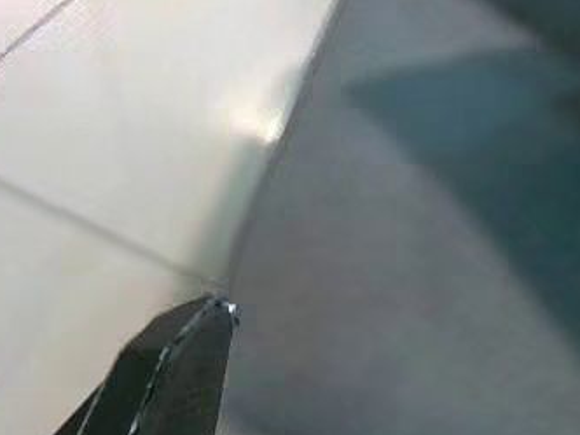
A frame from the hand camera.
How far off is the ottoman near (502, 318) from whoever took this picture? 319 millimeters.
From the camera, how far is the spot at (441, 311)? 323 millimeters.
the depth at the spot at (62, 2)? 1019 millimeters.
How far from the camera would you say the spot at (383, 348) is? 315 millimeters.
